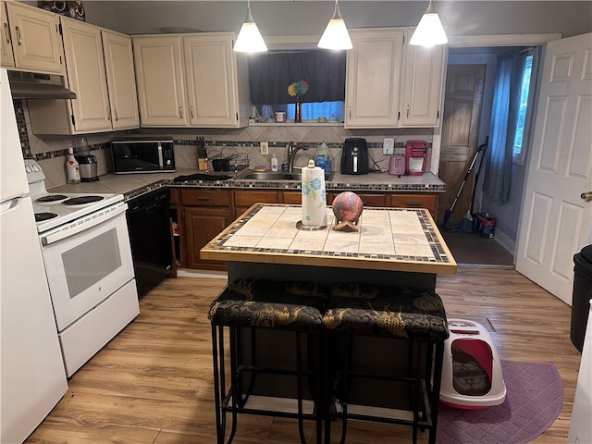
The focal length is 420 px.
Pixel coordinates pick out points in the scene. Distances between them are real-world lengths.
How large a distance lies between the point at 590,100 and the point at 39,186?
3.88 meters

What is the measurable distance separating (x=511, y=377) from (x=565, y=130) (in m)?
1.98

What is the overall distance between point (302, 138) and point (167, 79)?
132 cm

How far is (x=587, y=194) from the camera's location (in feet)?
9.73

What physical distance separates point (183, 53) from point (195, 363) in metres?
2.58

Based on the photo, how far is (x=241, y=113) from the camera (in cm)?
382

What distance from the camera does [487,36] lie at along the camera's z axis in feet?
11.6

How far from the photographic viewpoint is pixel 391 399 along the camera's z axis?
212cm

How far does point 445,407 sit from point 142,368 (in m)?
1.72

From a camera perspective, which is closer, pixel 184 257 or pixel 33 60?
pixel 33 60

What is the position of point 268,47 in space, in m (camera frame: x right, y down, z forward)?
(-0.24, -1.56, 3.76)

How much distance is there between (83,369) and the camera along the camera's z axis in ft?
8.25

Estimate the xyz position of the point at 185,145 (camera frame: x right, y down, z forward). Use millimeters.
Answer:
(-1101, -760, 4184)

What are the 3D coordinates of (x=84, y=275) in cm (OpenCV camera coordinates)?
(-124, 31, 247)

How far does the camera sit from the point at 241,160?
4133 mm

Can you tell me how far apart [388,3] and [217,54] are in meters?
1.52

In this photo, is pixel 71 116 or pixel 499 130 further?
pixel 499 130

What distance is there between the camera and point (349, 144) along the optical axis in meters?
3.71

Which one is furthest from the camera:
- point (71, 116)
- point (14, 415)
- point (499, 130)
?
point (499, 130)

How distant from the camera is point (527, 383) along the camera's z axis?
2348 mm

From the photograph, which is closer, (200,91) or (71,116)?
(71,116)

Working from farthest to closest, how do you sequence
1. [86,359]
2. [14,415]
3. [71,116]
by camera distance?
[71,116]
[86,359]
[14,415]

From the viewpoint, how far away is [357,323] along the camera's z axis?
162 cm
